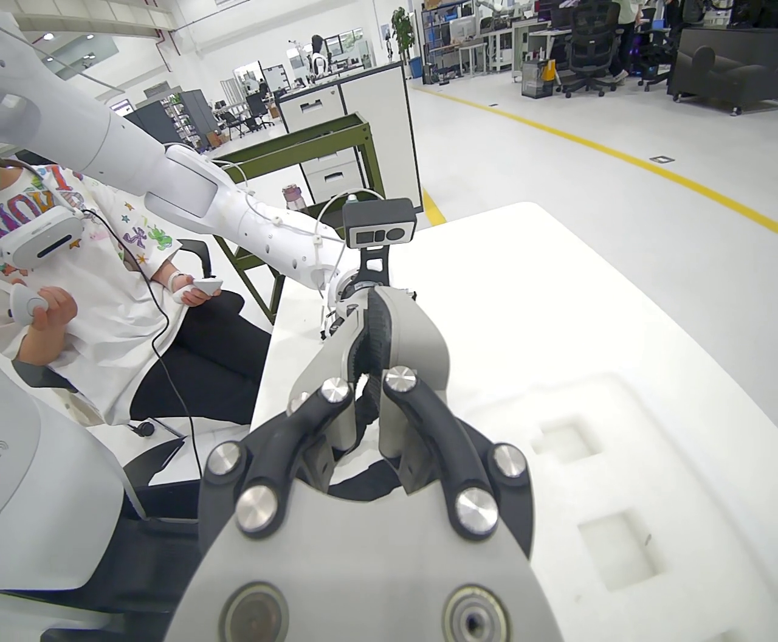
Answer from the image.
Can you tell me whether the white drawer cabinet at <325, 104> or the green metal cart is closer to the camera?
The green metal cart is nearer the lens.
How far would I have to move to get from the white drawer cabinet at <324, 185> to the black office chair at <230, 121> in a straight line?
Approximately 470 centimeters.
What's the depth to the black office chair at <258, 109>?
About 513 centimeters.
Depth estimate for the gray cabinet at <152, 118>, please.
It's 411 centimeters away.
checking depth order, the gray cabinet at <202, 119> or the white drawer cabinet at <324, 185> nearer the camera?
The white drawer cabinet, I think.
